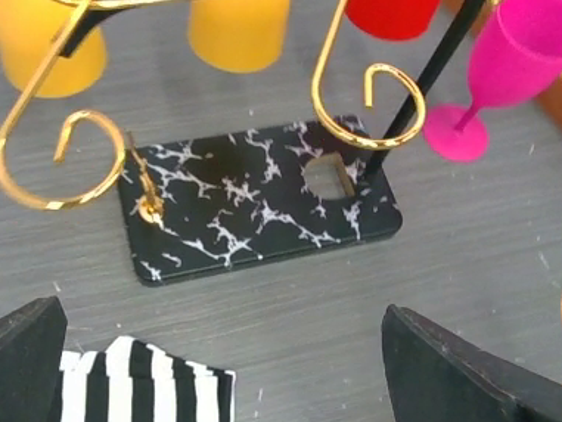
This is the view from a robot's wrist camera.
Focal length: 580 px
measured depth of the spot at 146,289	0.51 meters
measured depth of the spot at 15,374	0.11 meters
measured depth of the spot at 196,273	0.52 meters
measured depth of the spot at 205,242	0.53 meters
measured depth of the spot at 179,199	0.54 meters
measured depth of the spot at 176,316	0.51 meters
